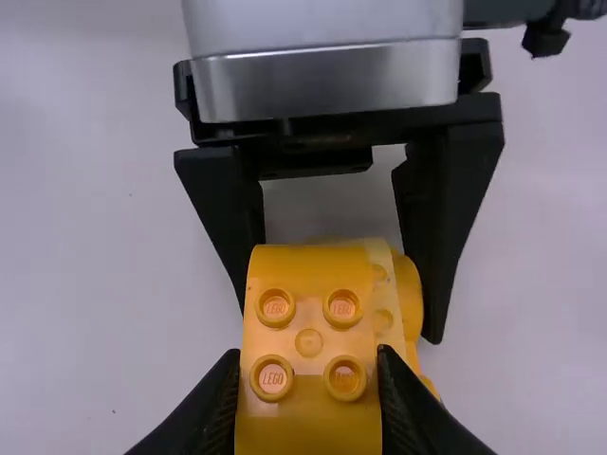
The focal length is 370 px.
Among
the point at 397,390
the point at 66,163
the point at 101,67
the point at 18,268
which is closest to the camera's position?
the point at 397,390

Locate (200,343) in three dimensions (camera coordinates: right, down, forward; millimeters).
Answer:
(-43, 47, 155)

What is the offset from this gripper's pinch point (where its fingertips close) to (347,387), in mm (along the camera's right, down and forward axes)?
(9, 0, -13)

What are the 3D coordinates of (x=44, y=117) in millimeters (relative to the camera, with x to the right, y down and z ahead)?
(-151, -67, 213)

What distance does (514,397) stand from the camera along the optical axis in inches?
5.86

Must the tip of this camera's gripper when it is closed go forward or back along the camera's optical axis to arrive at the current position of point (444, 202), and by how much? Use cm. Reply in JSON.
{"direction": "forward", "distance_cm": 2.4}

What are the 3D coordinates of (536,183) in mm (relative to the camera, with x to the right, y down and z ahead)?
(127, -27, 202)

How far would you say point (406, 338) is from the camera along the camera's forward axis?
4.63 inches

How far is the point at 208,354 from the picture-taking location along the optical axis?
0.153 meters

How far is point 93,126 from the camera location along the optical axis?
0.211m

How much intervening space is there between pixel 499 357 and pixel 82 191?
212mm

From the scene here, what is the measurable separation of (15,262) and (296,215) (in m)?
0.132

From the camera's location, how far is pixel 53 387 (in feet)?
0.474

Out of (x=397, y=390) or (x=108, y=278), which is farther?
(x=108, y=278)

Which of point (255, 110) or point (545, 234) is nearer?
point (255, 110)

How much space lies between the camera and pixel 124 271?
0.555ft

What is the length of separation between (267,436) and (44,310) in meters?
0.132

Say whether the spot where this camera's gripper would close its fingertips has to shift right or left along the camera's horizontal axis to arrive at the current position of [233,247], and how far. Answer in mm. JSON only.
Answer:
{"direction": "left", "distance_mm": 24}

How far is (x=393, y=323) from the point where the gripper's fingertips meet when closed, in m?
0.025

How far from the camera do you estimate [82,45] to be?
0.246m

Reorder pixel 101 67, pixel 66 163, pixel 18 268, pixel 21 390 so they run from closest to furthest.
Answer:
pixel 21 390, pixel 18 268, pixel 66 163, pixel 101 67

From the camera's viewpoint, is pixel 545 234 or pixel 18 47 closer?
pixel 545 234

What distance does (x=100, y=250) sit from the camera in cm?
17.4

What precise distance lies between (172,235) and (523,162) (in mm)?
194

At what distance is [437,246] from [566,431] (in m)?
0.095

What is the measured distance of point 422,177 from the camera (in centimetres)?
12.8

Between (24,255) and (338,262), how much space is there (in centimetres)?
15.7
